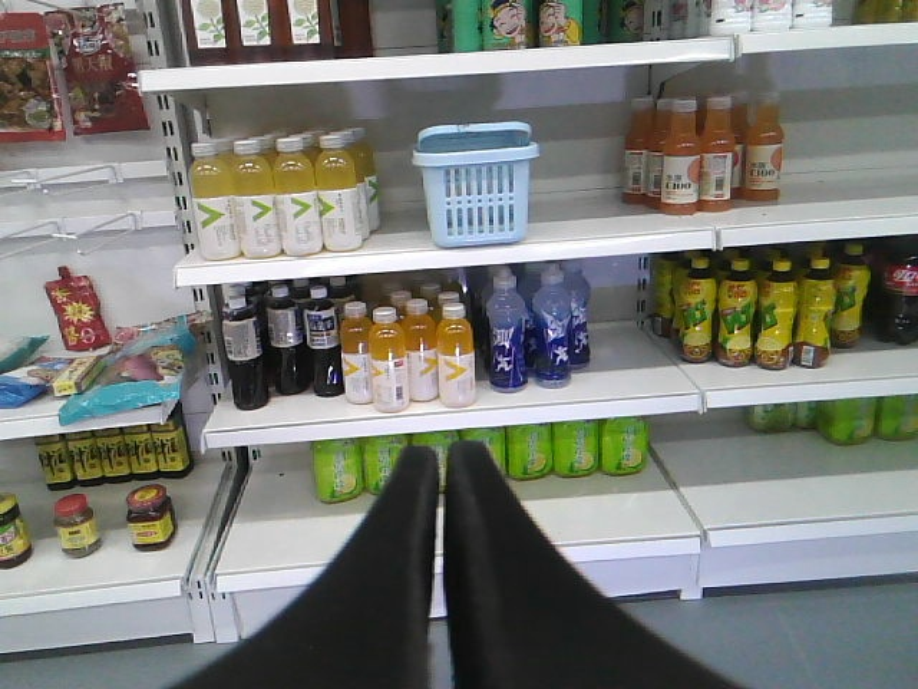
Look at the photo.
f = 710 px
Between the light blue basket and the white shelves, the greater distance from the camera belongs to the white shelves.
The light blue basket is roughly 0.6 ft across.
